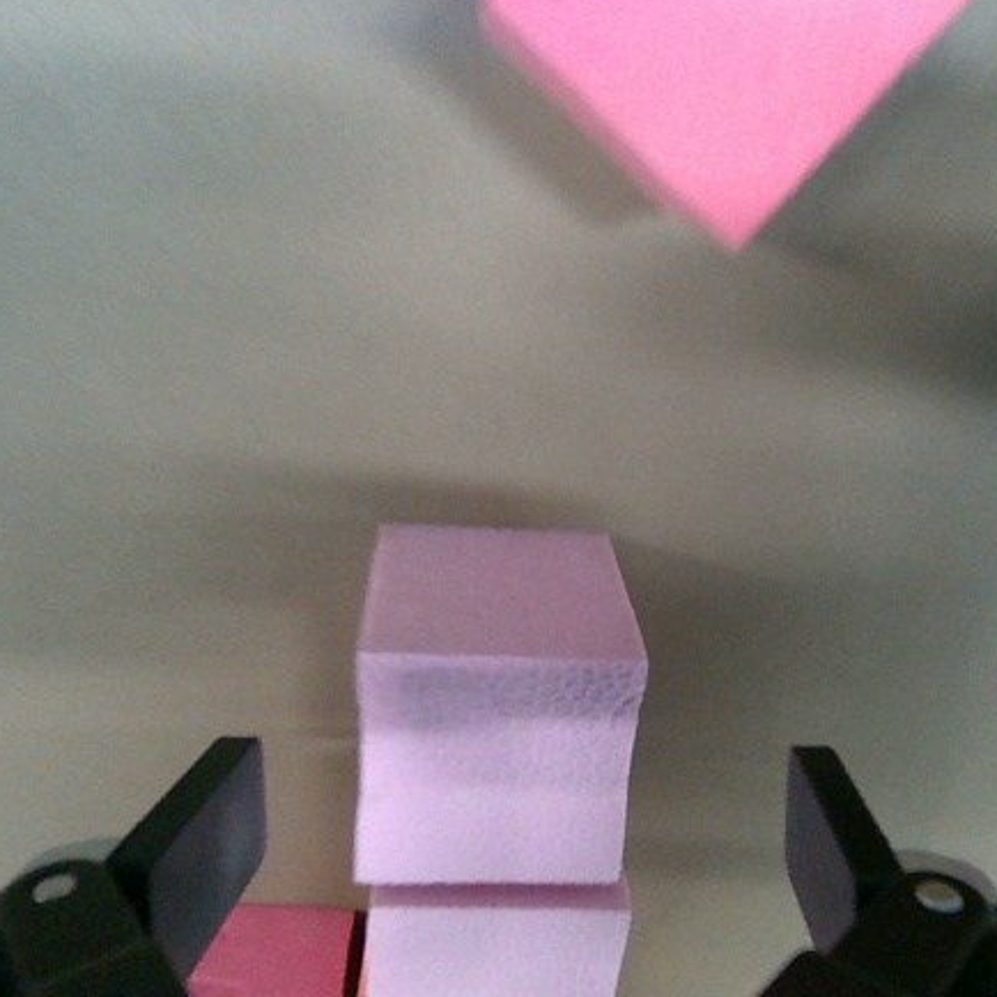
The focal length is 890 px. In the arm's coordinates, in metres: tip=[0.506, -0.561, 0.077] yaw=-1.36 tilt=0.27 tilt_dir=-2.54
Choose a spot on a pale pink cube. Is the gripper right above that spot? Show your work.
Pale pink cube: at (501, 699)
Going straight down, the gripper lands at: (523, 732)
Error right in the picture ≈ -0.004 m
Error up in the picture ≈ 0.009 m
Picture right, in the arm's axes = (cos(yaw), sin(yaw)) = (cos(-1.36), sin(-1.36)) = (0.209, -0.978)
Picture up, in the arm's axes = (-sin(yaw), cos(yaw)) = (0.978, 0.209)
Move = error right × picture right + error up × picture up = -0.004 × (0.209, -0.978) + 0.009 × (0.978, 0.209) = (0.008, 0.006) m
Target = tip + move = (0.506, -0.561) + (0.008, 0.006) = (0.514, -0.555) m
Distance to move = √(0.008² + 0.006²) = 0.010 m
Lined up (within 0.02 m)? 0.010 < 0.02, so yes
